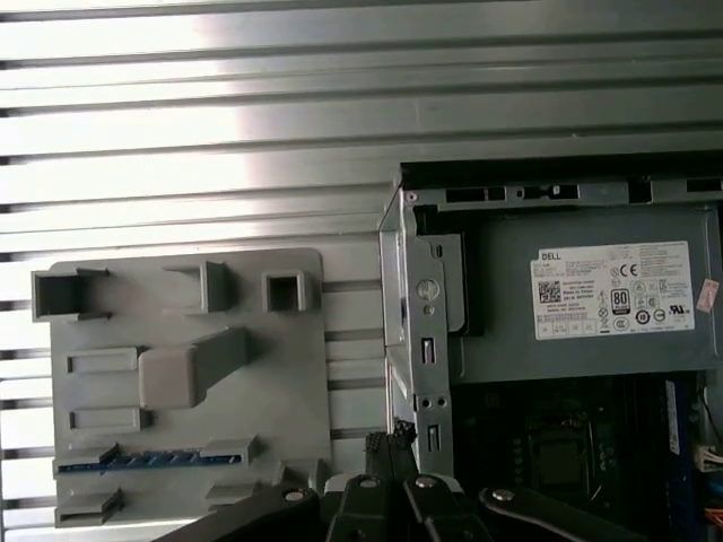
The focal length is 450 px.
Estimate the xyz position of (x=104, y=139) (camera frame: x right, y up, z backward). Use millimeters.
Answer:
(-211, 114, -366)

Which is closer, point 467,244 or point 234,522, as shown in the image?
point 234,522

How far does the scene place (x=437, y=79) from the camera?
37.2 centimetres

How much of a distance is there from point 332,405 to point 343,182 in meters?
0.18

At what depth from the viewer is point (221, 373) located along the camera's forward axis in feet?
0.94

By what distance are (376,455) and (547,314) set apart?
0.11 metres

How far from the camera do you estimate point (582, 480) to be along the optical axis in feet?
1.13

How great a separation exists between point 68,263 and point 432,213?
0.31 metres

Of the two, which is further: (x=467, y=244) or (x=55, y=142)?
(x=55, y=142)

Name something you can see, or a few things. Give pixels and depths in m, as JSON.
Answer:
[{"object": "ram", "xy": [148, 459], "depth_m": 0.341}]

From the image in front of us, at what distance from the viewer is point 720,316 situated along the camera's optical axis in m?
0.21

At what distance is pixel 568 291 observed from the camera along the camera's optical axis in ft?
0.69

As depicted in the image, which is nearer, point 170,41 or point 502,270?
point 502,270

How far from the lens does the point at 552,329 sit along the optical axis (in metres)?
0.21

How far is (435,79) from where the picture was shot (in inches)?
14.64

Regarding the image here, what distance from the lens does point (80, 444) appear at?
13.78 inches

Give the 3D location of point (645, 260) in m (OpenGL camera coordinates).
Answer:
(0.136, 0.008, -0.212)

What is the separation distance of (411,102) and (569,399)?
0.27 meters
